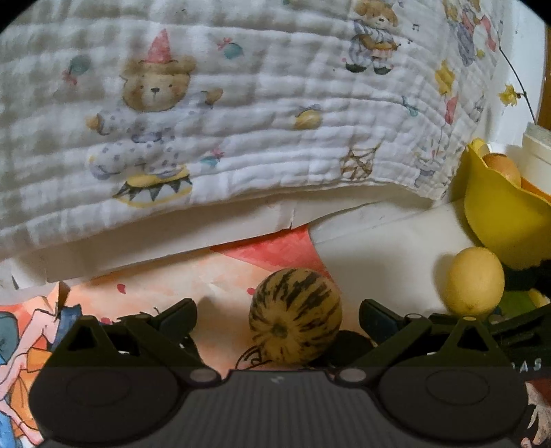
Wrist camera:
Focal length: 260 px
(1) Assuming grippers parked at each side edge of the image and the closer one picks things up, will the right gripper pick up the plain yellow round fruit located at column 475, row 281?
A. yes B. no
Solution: A. yes
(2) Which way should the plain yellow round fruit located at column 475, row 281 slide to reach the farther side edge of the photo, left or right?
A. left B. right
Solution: A. left
